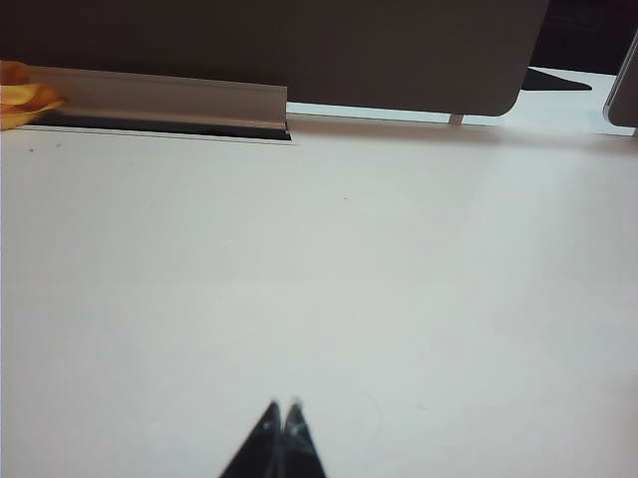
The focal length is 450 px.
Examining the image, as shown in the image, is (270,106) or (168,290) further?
(270,106)

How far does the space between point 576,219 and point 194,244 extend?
438 mm

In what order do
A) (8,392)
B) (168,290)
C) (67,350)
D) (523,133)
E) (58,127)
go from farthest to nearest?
(523,133) > (58,127) > (168,290) > (67,350) > (8,392)

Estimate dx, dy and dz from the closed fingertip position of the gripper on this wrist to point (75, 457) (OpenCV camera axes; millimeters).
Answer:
(-118, 72, 134)

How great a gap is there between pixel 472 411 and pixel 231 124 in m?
0.55

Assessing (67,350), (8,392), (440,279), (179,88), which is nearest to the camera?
(8,392)

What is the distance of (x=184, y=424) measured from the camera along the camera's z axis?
25.3cm

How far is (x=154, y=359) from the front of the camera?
289mm

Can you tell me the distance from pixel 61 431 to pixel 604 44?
272.6 centimetres

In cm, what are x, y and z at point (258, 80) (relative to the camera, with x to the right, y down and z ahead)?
(-11.1, -25.8, 72.9)

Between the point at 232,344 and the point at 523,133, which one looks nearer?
the point at 232,344

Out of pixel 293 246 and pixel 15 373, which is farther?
pixel 293 246

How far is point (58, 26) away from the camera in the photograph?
638 mm

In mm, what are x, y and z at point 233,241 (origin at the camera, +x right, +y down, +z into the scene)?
(-86, 1, 416)

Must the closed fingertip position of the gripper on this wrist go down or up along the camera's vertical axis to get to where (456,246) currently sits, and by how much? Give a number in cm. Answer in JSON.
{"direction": "up", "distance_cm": 3.2}

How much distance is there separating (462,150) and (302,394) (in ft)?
1.78

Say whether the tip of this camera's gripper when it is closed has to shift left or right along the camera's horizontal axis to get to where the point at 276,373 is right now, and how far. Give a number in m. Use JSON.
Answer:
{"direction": "left", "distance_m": 0.023}

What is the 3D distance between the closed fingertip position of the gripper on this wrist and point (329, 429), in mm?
180

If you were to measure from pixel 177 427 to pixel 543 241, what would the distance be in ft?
1.33

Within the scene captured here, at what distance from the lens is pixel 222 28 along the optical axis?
677mm

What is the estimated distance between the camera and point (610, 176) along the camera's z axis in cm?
68.8

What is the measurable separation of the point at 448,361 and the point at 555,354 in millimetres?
87

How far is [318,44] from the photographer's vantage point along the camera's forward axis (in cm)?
71.3

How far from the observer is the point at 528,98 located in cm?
110.4

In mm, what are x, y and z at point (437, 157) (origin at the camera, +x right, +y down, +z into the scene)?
(162, -122, 671)

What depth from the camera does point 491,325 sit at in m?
0.36

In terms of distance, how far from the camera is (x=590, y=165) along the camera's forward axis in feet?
2.36
